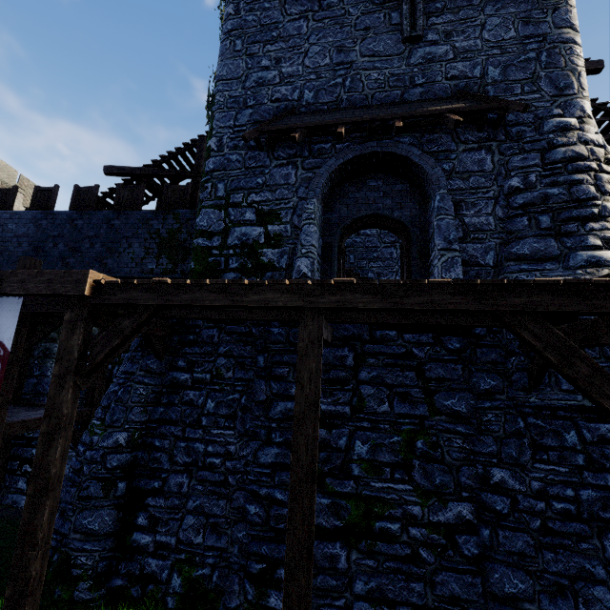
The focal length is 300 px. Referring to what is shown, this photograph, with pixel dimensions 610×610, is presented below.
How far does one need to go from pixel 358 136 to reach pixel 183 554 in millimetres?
10019

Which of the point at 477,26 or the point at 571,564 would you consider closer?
the point at 571,564

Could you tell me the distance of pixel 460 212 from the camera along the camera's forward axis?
23.2 ft

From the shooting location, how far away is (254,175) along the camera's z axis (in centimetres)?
838

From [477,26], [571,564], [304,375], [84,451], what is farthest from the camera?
[477,26]

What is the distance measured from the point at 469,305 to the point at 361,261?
39.0 feet

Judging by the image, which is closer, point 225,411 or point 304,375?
point 304,375

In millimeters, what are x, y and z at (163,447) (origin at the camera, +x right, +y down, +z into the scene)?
(-2967, 2987, 6395)

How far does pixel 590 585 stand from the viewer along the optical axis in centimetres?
451

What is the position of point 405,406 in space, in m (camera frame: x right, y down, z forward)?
(1.98, 2.00, 6.00)

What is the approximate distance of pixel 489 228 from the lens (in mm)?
6863

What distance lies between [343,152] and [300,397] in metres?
6.49

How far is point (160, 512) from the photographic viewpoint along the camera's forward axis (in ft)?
19.5

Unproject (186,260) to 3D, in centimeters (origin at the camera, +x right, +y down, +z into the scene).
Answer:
(-413, -154, 1061)

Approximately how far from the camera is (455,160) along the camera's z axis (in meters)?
7.34

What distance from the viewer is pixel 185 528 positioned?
5.76 meters

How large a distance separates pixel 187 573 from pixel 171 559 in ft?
1.30

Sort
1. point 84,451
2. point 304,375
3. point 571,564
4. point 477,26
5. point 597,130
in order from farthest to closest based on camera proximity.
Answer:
point 477,26 > point 597,130 > point 84,451 > point 571,564 > point 304,375

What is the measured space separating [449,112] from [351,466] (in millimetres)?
7824

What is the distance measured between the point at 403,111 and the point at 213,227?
560 cm

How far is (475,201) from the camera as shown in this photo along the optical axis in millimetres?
7047

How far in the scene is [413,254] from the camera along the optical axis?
7863mm
